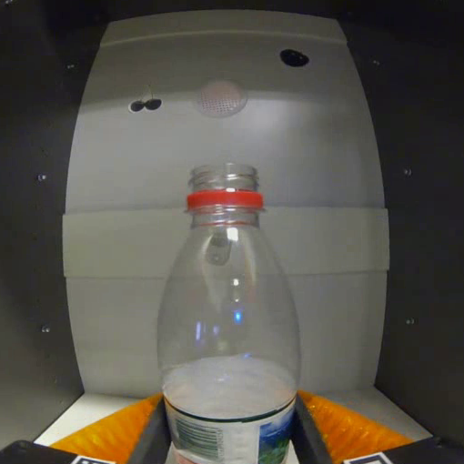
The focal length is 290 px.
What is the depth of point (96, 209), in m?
0.285
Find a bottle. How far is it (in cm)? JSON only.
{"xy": [227, 323], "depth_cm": 10.2}
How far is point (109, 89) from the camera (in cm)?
28.3
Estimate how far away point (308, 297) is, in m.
0.286
